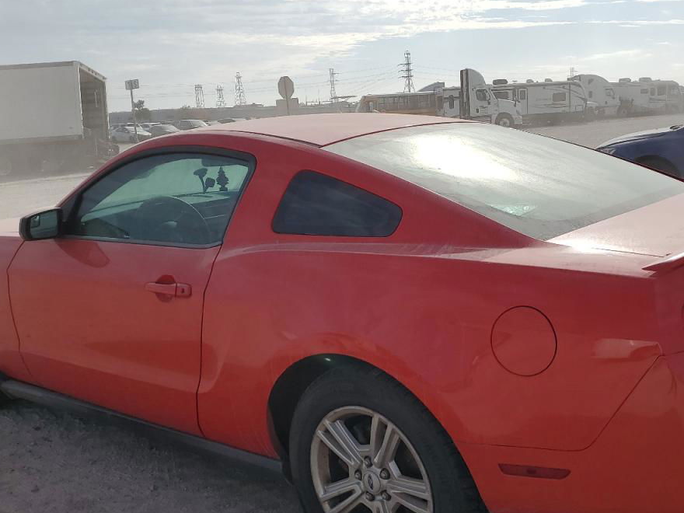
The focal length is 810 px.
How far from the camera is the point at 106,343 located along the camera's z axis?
11.2 feet

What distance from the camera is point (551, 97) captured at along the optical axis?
158 feet

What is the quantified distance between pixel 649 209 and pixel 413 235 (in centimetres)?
88

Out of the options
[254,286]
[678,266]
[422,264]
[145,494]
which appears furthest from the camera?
[145,494]

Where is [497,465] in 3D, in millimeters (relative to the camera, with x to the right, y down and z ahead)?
(430, 579, 2207)

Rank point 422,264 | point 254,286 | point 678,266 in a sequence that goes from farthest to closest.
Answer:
point 254,286 > point 422,264 > point 678,266

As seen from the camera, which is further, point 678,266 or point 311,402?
point 311,402

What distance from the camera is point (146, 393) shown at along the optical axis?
3.29 m

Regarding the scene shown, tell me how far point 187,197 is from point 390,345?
141cm

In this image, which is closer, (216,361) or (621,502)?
(621,502)

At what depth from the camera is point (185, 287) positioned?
3.03m

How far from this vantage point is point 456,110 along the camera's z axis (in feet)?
146

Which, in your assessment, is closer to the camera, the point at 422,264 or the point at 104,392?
the point at 422,264

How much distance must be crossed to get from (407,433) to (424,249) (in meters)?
0.54

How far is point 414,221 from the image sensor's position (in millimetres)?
2483

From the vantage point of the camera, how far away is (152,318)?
3.18 metres

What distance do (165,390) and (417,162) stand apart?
132 centimetres

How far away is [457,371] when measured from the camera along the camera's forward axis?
87.4 inches

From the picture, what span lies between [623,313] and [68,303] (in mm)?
2493

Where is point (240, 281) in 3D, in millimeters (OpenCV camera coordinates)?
(-348, 88, 2836)

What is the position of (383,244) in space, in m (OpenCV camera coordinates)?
(0.13, -0.04, 2.51)

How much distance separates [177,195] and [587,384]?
80.0 inches

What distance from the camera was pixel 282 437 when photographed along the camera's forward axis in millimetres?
2913
